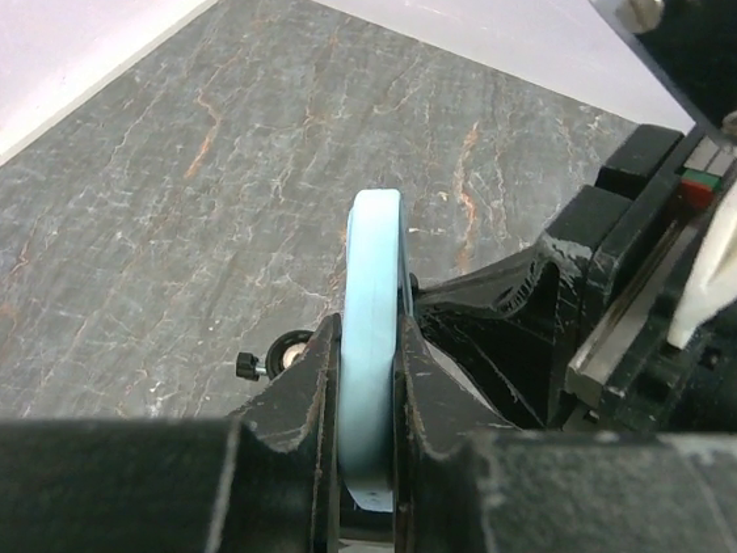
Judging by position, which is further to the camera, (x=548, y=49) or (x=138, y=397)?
(x=548, y=49)

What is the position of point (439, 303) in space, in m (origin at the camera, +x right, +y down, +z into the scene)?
(0.025, 0.009, 0.181)

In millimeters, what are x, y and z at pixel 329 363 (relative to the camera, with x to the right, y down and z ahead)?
(-8, 18, 107)

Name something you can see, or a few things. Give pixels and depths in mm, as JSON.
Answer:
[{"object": "pale blue phone", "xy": [374, 264], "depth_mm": 121}]

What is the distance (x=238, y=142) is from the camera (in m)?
0.505

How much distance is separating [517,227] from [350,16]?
0.345 metres

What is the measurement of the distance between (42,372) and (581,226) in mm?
417

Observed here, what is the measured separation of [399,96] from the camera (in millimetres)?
531

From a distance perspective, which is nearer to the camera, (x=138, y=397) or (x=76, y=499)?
(x=76, y=499)

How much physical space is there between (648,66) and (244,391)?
0.352 metres

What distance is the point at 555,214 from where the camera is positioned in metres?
0.452

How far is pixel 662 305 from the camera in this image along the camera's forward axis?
0.091 metres

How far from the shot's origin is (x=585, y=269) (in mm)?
98

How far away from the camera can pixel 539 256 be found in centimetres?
10.6

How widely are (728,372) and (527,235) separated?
34.9 cm

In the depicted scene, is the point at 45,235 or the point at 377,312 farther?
the point at 45,235

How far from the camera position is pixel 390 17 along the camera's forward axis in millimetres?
614

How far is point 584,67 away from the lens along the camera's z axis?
0.526 m
